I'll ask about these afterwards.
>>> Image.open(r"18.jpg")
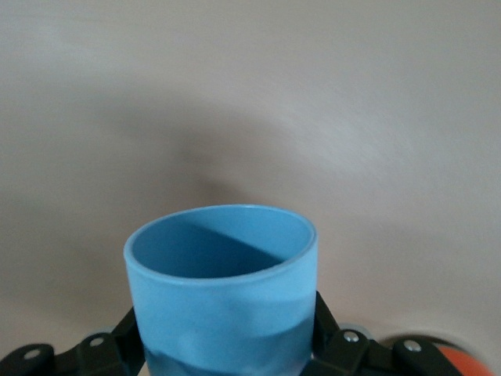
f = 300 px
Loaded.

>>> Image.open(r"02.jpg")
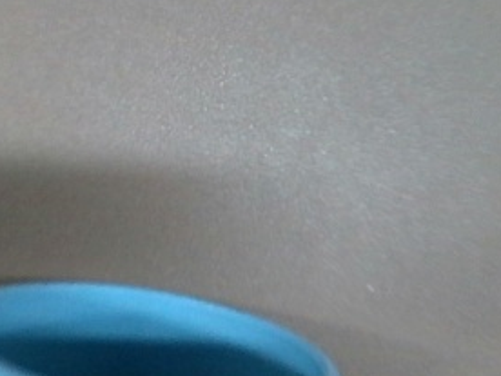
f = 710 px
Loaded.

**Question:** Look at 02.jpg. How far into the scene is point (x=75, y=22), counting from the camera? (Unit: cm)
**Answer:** 16.1 cm

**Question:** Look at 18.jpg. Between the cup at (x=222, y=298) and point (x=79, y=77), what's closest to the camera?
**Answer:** The cup at (x=222, y=298)

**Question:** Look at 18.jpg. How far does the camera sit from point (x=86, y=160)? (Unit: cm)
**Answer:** 30.9 cm

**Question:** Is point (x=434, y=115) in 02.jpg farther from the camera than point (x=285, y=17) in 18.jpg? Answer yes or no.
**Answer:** No

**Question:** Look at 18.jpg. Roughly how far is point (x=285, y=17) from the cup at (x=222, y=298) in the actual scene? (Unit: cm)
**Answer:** 26.3 cm

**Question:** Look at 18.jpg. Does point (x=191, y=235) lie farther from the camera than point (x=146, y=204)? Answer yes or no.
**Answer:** No

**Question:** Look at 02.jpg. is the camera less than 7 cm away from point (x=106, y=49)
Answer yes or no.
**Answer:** No

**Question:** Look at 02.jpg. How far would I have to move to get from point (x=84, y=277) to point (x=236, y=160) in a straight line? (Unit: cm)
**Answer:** 4.5 cm

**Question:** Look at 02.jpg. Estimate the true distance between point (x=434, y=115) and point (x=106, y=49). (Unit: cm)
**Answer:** 7.8 cm

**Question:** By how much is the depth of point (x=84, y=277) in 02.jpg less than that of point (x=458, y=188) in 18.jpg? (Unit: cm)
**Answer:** 13.2 cm

